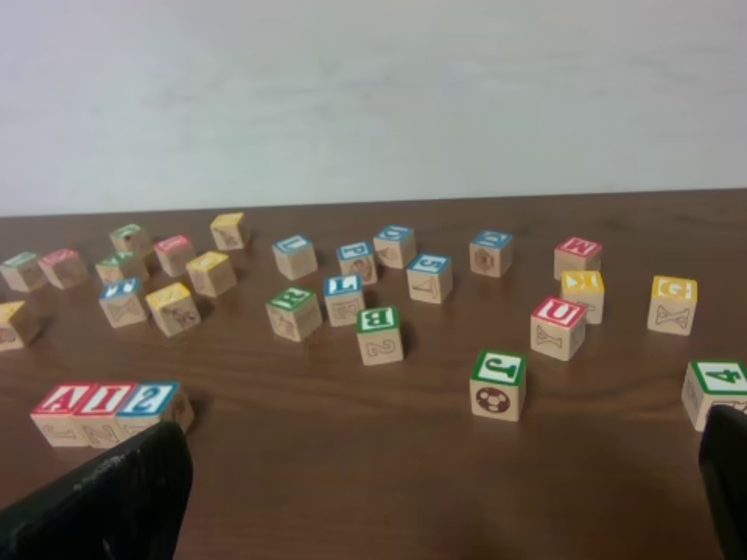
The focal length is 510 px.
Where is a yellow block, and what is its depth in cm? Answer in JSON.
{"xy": [673, 288], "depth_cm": 36.9}
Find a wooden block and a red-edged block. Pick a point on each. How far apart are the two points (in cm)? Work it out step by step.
Wooden block: pixel (498, 371), depth ≈ 31.3 cm
Red-edged block: pixel (56, 406), depth ≈ 32.1 cm
Difference across the image ≈ 28.3 cm
Depth difference = 32.1 - 31.3 = 0.8 cm
Total distance = sqrt(difference across the image^2 + depth difference^2) = sqrt(28.3^2 + 0.8^2) = 28.3 cm
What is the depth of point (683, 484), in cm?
26.8
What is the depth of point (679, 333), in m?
0.37
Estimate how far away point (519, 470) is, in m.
0.28
